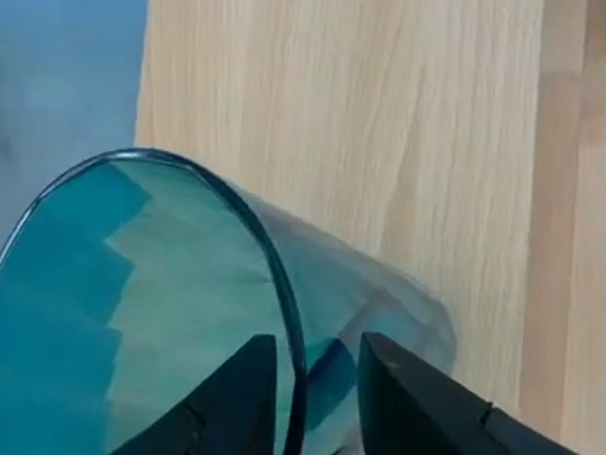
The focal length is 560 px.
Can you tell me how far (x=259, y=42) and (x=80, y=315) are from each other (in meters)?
0.187

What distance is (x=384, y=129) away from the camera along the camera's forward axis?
25.8 cm

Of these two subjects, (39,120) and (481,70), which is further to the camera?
(39,120)

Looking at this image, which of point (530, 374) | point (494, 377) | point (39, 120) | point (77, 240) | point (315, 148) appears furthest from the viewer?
point (39, 120)

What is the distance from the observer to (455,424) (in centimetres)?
6.7

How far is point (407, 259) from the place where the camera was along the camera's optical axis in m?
0.249

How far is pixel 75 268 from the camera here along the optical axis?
12.8 centimetres

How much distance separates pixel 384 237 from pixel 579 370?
19.5 cm

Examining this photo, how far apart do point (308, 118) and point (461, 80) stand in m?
0.069

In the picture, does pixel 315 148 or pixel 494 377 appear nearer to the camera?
pixel 494 377

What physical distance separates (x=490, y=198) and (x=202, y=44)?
0.159m

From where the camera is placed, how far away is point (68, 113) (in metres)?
1.487

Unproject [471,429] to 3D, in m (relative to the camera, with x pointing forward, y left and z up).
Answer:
(0.066, -0.020, -0.024)

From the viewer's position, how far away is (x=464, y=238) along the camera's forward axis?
245 mm

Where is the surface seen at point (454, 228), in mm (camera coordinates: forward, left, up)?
(246, -64, -1)

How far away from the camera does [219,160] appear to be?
0.907ft

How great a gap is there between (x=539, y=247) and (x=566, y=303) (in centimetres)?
3.9

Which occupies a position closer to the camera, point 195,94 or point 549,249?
point 195,94

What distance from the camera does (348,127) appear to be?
0.859ft

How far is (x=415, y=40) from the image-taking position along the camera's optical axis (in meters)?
0.259

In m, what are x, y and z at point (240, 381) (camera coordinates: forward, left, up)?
(0.079, 0.009, -0.022)

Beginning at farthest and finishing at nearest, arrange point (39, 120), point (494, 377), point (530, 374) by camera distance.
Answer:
point (39, 120) → point (530, 374) → point (494, 377)

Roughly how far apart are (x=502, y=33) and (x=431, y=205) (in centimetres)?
7.9
